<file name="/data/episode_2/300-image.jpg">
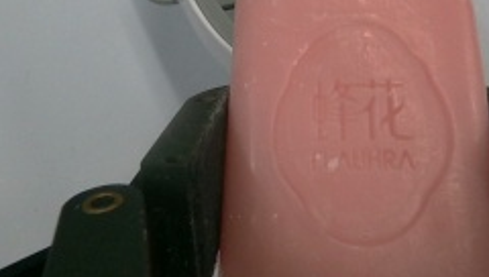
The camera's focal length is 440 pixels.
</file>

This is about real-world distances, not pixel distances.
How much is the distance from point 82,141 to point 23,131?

0.024 metres.

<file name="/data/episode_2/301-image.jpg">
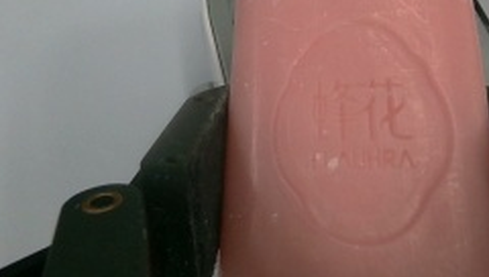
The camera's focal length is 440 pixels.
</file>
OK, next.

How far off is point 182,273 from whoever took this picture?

0.075 metres.

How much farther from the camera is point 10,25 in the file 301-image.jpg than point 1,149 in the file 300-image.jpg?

0.030 metres.

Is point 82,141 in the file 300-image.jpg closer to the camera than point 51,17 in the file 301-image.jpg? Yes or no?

Yes.

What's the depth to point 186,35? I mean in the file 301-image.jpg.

0.205 metres.

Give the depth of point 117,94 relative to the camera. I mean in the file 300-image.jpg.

0.190 metres.

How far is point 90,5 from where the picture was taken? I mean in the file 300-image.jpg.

0.210 metres.

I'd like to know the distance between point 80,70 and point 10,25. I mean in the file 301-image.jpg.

0.043 metres.

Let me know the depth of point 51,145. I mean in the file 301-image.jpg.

0.189 metres.

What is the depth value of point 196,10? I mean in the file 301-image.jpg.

0.210 metres.

